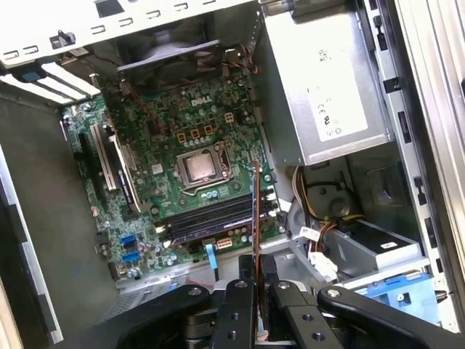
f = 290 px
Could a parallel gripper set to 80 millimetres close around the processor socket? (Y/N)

Y.

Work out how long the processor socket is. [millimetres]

67 millimetres.

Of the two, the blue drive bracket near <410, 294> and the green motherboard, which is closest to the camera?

The blue drive bracket.

